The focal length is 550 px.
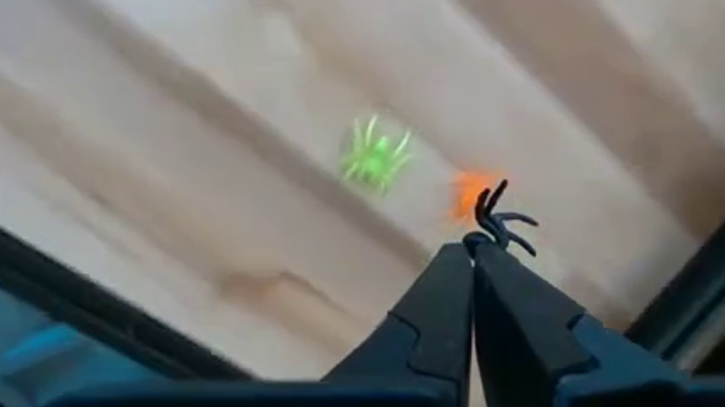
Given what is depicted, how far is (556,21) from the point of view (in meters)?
0.229

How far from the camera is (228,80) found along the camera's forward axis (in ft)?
0.733

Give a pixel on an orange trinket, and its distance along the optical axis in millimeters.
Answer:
(468, 195), 250 millimeters

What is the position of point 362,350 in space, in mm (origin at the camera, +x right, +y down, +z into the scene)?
(0, 17, 66)

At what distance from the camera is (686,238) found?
0.272 m

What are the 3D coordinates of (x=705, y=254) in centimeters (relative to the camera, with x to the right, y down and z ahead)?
(17.9, 2.7, 26.9)

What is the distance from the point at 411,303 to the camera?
7.8 cm

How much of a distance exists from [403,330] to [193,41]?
0.182 meters

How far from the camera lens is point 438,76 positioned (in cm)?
23.2

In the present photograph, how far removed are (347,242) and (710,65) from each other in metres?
0.193

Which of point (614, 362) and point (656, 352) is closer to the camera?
point (614, 362)

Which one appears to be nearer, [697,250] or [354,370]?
[354,370]

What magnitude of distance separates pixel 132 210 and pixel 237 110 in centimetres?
6.0

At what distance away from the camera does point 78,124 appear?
223 mm

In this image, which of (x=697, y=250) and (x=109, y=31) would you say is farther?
(x=697, y=250)

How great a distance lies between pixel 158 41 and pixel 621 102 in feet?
0.664

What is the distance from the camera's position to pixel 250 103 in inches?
8.94

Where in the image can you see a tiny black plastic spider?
(502,225)

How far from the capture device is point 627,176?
0.257 meters
